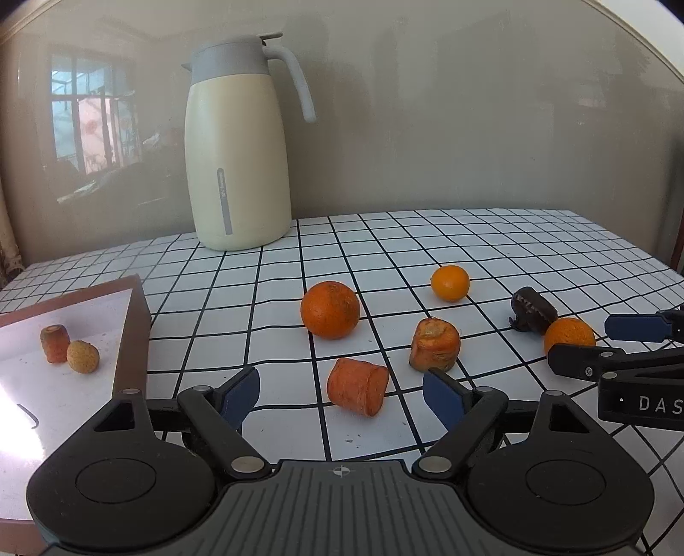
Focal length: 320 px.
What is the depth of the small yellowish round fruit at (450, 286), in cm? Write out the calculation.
Actual size ≈ 3.0 cm
Opposite edges: (450, 265), (450, 301)
Size in pixels = 301 - 265 = 36 px
Depth = focal length · actual size / size in pixels = 320 · 3.0 / 36 = 26.7 cm
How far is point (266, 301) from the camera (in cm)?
27.2
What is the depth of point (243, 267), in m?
0.33
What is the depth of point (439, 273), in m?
0.26
